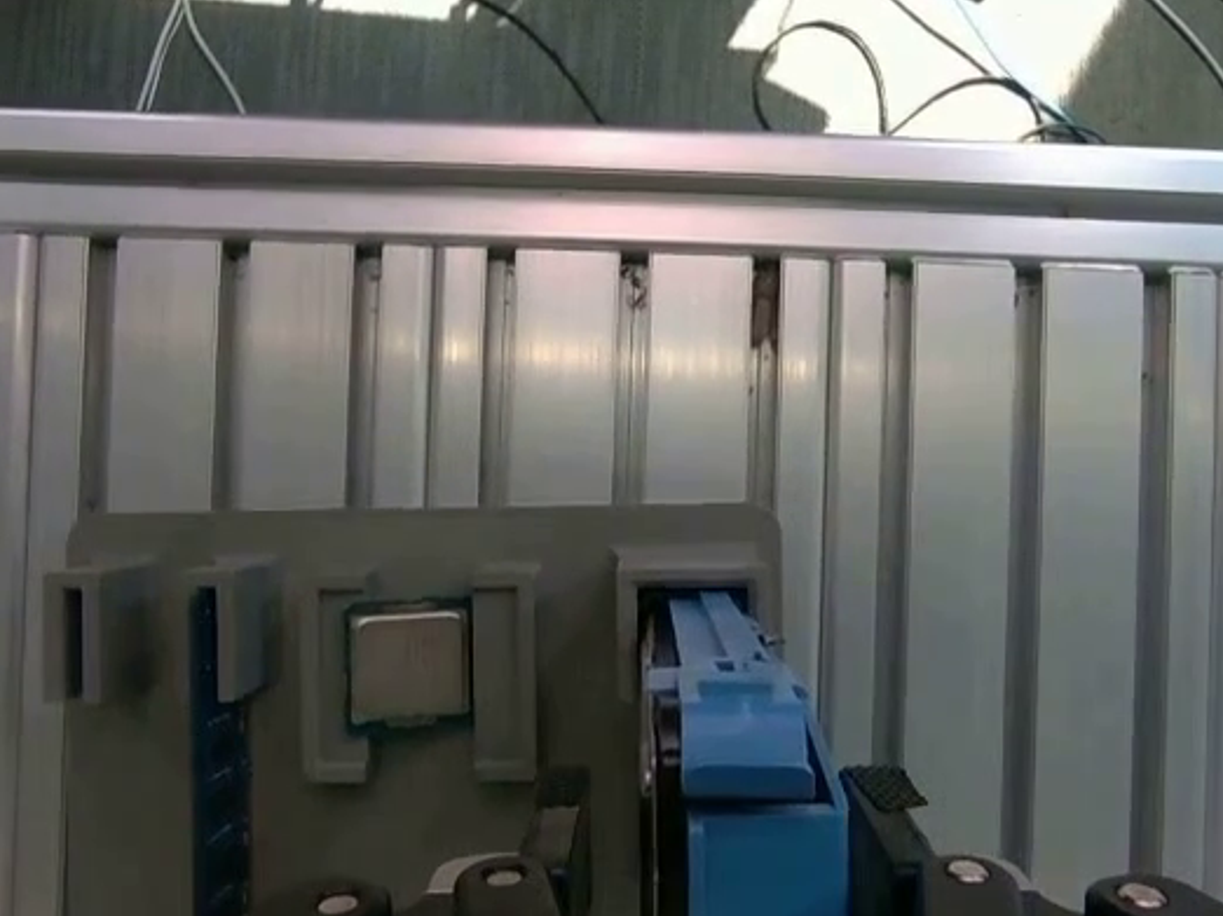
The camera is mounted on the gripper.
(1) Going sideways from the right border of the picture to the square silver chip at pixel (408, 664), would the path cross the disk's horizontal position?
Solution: yes
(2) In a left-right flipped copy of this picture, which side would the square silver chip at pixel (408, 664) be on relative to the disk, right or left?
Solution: right
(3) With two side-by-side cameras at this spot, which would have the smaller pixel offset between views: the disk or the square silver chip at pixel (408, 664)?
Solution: the square silver chip
